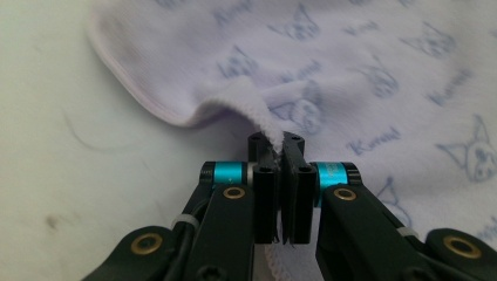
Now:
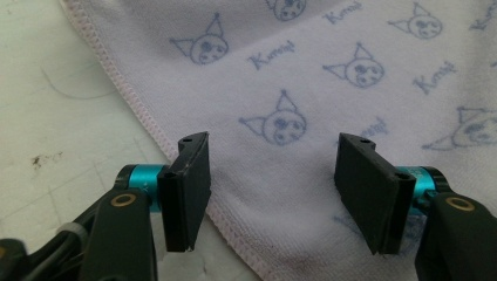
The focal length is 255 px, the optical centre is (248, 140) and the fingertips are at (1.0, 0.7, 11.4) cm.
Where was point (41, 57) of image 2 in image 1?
[65, 100]
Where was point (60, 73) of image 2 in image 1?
[82, 120]
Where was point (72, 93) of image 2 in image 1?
[92, 143]
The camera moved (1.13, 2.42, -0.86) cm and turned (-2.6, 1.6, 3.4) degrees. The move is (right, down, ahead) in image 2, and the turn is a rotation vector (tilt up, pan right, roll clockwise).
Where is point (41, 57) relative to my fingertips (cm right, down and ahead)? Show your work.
Same point in image 1: (65, 100)
Lens distortion: small
Corrected for the turn = (65, 100) rotated by (2.6, -1.6, -3.4) degrees = (50, 99)
Shift in y = 99 - 57 = 42 px
Pixels from centre = 99 - 140 = -41 px
Depth = (focal length * move down - pixels from centre * move ahead) / shift = (255 * 2.42 - (-41) * (-0.86)) / 42 = (617.1 - 35.26) / 42 = 581.84 / 42 = 13.9 cm
Right of the camera = (x - centre x) * depth / focal length = (41 - 248) * 13.9 / 255 = -11.3 cm
Down from the camera = (y - centre y) * depth / focal length = (57 - 140) * 13.9 / 255 = -4.5 cm
From the fingertips = (right, down, depth) - fingertips = (-11.3, -4.5, 13.9) - (1.0, 0.7, 11.4) = (-12.3, -5.2, 2.5) cm
Would the fingertips close on that exact spot? no
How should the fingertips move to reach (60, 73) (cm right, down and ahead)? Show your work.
Same point in image 1: (82, 120)
Lens distortion: small
Corrected for the turn = (82, 120) rotated by (2.6, -1.6, -3.4) degrees = (70, 118)
Shift in y = 118 - 73 = 45 px
Pixels from centre = 118 - 140 = -22 px
Depth = (focal length * move down - pixels from centre * move ahead) / shift = (255 * 2.42 - (-22) * (-0.86)) / 45 = (617.1 - 18.92) / 45 = 598.18 / 45 = 13.3 cm
Right of the camera = (x - centre x) * depth / focal length = (60 - 248) * 13.3 / 255 = -9.8 cm
Down from the camera = (y - centre y) * depth / focal length = (73 - 140) * 13.3 / 255 = -3.5 cm
From the fingertips = (right, down, depth) - fingertips = (-9.8, -3.5, 13.3) - (1.0, 0.7, 11.4) = (-10.8, -4.2, 1.9) cm
Would the fingertips close on that exact spot? no
